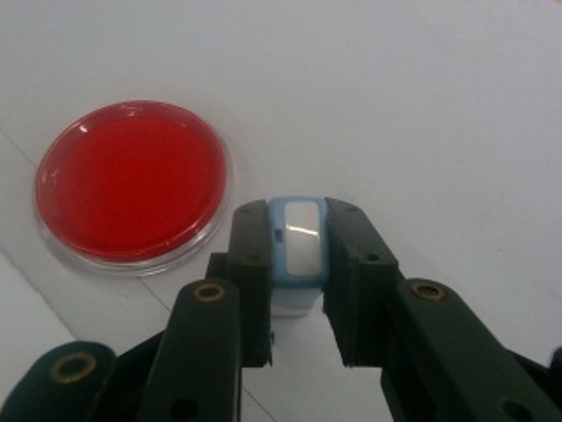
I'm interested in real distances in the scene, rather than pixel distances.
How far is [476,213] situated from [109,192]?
0.156m

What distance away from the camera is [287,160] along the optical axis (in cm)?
17.7

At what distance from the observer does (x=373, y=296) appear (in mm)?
76

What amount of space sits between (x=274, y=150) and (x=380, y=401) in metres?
0.111

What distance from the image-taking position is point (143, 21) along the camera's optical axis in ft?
0.704

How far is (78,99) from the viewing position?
0.185 metres

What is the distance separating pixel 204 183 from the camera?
0.153m

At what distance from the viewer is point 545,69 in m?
0.221

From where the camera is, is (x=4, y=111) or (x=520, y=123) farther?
(x=520, y=123)

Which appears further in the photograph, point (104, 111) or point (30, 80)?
point (30, 80)

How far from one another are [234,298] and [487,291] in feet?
0.416

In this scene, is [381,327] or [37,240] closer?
[381,327]

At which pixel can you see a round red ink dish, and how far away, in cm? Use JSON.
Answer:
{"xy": [132, 183], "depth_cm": 15.1}

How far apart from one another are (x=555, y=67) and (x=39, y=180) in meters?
0.271

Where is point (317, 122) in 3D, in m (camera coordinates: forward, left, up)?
(0.190, -0.018, 0.044)

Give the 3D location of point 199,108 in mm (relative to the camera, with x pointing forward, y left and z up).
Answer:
(188, 41, 51)

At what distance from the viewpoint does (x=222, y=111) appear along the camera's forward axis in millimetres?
188

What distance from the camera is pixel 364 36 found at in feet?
0.731

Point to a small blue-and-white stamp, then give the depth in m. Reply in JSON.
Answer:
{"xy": [297, 252], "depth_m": 0.091}
